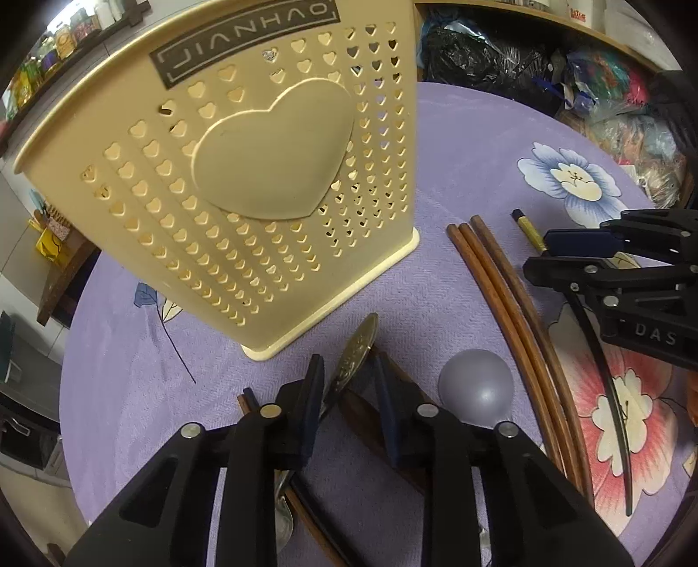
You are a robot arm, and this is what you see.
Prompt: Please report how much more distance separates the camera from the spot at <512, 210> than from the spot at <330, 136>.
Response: 9.0 cm

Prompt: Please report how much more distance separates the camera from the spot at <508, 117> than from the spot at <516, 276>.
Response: 10.6 cm

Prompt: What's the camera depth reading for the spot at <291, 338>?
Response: 14.6 cm

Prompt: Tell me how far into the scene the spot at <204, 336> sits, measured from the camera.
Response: 16.2 cm

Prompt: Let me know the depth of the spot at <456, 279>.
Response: 14.9 cm

